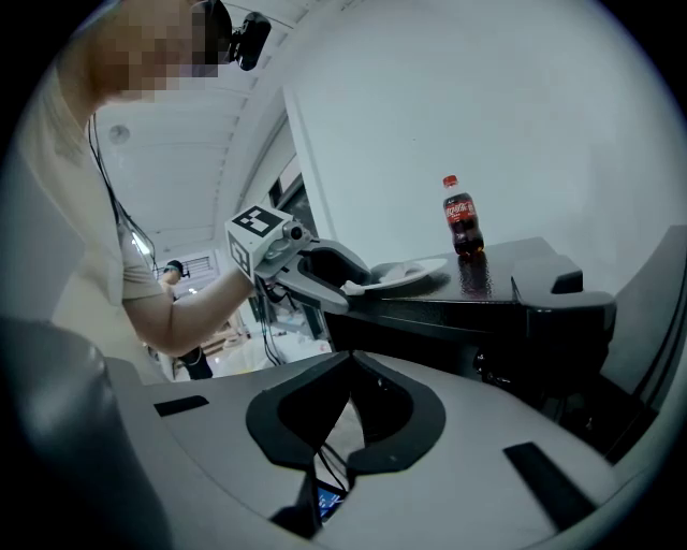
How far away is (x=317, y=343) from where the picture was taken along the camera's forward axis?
5.149ft

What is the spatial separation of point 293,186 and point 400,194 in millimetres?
1125

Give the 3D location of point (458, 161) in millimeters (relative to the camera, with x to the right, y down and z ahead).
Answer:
(313, -332, 363)

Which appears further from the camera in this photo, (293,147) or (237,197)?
(237,197)

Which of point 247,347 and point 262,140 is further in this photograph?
point 247,347

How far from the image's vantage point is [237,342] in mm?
2082

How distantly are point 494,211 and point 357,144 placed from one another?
0.550 meters

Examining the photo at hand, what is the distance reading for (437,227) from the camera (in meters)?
0.463

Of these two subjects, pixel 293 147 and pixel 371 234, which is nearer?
pixel 371 234

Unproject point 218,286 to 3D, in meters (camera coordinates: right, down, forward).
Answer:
(-0.242, 0.020, 0.247)

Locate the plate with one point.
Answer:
(414, 275)

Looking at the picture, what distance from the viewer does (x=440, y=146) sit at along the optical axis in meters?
0.379

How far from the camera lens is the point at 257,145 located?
4.278ft

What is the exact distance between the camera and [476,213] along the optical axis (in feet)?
0.818

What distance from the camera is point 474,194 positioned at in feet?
1.199

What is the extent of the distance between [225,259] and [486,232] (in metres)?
4.296

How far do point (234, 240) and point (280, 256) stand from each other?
0.064 meters

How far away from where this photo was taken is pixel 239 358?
169.1 cm
